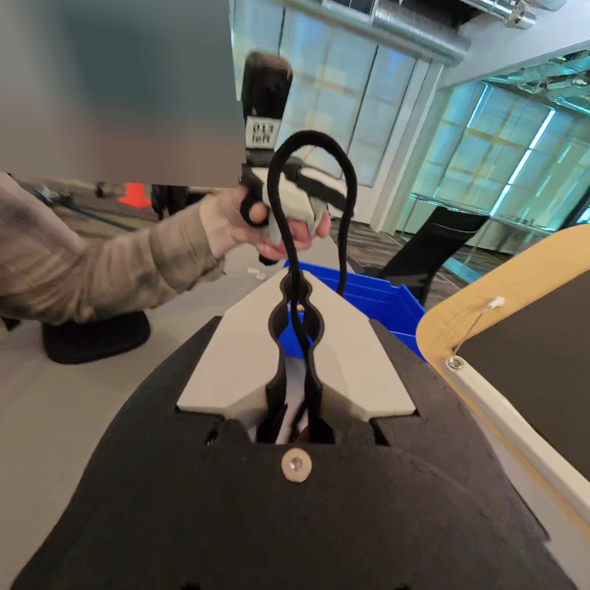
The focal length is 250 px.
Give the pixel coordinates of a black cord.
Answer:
(319,143)

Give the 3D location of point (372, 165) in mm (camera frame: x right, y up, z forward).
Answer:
(1511, 2527, 4841)

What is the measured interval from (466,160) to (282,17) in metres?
3.876

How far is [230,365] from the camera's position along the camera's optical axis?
75 mm

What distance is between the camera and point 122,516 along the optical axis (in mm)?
43

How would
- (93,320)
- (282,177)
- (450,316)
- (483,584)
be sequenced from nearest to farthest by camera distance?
(483,584) < (282,177) < (450,316) < (93,320)

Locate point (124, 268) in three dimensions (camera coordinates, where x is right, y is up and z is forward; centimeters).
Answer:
(-22.3, 3.5, 32.4)

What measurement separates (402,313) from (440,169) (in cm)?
540.4

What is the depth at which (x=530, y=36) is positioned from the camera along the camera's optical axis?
267.8cm

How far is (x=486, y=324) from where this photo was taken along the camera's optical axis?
0.806 ft

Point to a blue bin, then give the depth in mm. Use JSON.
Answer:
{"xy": [376, 296], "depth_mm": 587}

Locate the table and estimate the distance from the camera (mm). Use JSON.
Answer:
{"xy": [64, 399], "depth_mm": 291}

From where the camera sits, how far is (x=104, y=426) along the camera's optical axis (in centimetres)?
27.7

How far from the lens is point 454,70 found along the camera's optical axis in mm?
3701

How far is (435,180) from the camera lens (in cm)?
477.0

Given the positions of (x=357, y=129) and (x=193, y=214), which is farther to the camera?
(x=357, y=129)

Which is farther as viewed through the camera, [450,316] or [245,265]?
[245,265]

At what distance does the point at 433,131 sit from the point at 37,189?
5.634m

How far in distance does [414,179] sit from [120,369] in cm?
536.6

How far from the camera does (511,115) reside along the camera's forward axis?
170.37 inches
